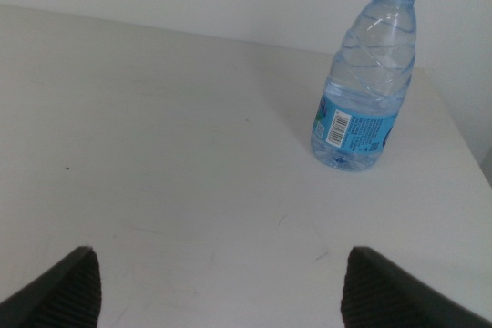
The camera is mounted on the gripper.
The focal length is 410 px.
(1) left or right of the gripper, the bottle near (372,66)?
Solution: right
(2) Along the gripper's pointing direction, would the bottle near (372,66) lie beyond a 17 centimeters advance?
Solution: Yes
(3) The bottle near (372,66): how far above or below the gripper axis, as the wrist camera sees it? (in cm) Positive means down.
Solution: -3.0
